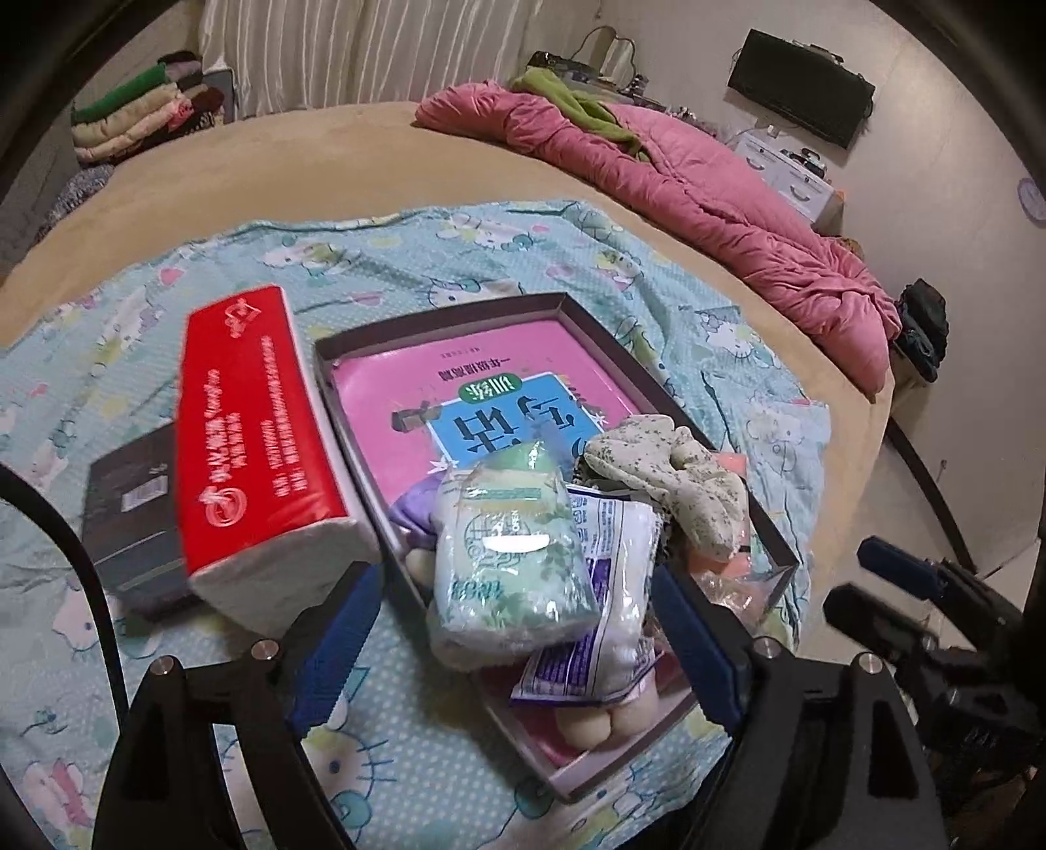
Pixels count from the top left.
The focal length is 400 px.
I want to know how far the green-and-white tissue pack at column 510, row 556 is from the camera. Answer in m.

About 0.14 m.

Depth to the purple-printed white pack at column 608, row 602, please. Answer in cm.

About 14 cm.

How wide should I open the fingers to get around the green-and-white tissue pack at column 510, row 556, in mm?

About 54 mm.

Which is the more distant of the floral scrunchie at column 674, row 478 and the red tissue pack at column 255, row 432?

The floral scrunchie.

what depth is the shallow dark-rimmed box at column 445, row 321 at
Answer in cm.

About 29 cm.

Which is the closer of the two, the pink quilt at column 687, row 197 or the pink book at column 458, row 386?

The pink book.

